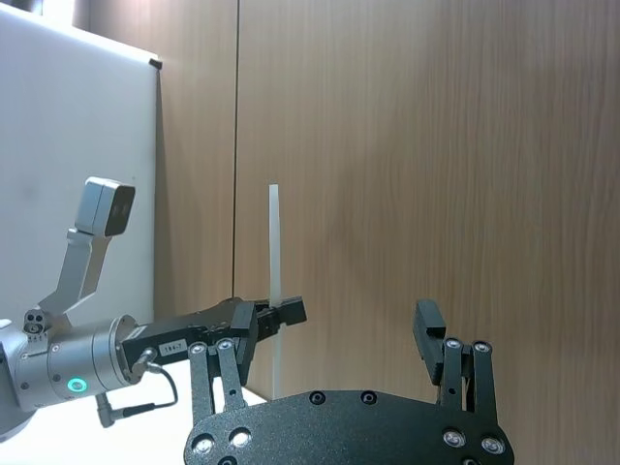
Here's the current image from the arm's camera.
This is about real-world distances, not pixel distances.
1. If I drew a straight line from the spot at (x=316, y=31) to the spot at (x=151, y=175), how long would it be?
23.9 inches
2. The spot at (x=420, y=201) vs the spot at (x=229, y=26): is the first one farther from the camera? (Y/N)
N
3. From this vantage point, how far off is the spot at (x=54, y=391)?
12.6 inches
4. Seen from the camera, which is farther off, the spot at (x=100, y=174) or the spot at (x=316, y=31)?
the spot at (x=100, y=174)
